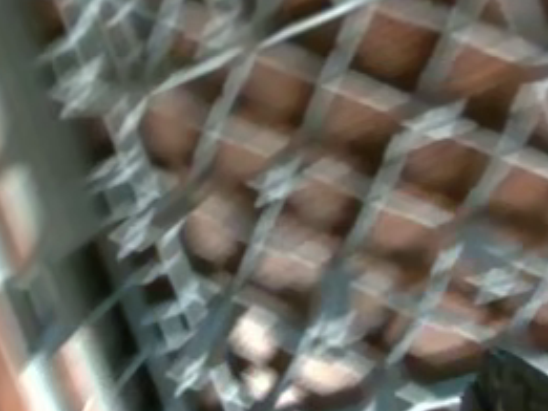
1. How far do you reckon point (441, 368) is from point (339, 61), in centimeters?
14.4 cm
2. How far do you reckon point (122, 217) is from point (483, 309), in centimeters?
16.6 cm
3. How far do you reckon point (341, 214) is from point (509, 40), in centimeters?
10.0 cm
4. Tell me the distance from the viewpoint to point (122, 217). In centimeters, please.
31.8 cm
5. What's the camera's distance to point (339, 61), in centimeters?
29.6 cm
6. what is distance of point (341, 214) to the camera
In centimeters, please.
31.4 cm
